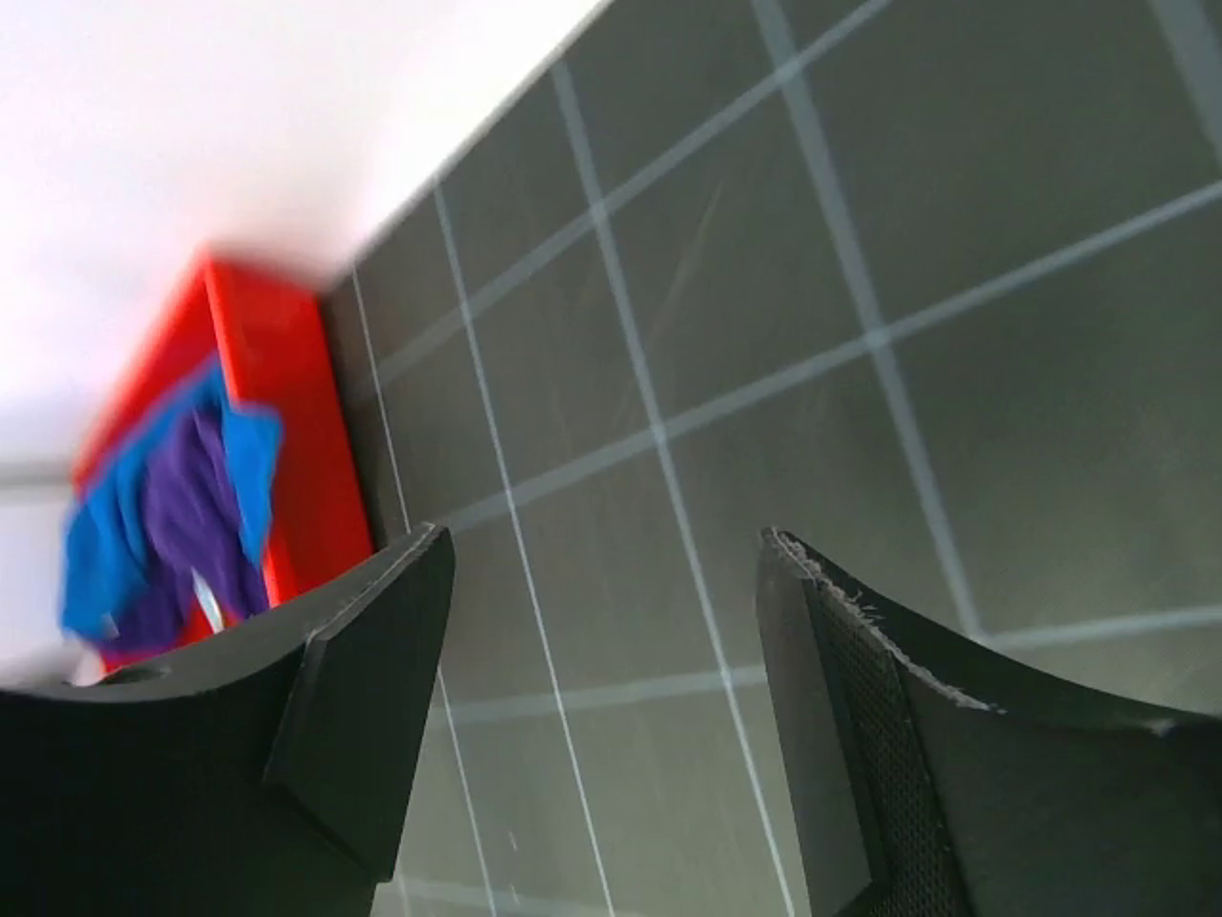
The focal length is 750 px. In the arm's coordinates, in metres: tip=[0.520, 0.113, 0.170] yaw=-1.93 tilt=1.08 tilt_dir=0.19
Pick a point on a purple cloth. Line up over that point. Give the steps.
Purple cloth: at (188, 501)
Spot straight below the gripper: (907, 506)
Offset right in the picture ≈ -0.434 m
Offset up in the picture ≈ -0.022 m
Picture right, in the arm's axes = (cos(yaw), sin(yaw)) = (cos(-1.93), sin(-1.93)) = (-0.352, -0.936)
Picture up, in the arm's axes = (-sin(yaw), cos(yaw)) = (0.936, -0.352)
Move = offset right × picture right + offset up × picture up = -0.434 × (-0.352, -0.936) + (-0.022) × (0.936, -0.352) = (0.132, 0.414) m
New position = tip + move = (0.520, 0.113) + (0.132, 0.414) = (0.652, 0.527) m
Length of the move = √(0.132² + 0.414²) = 0.435 m
Lined up to begin with (within 0.02 m)? 0.435 ≥ 0.02, so no
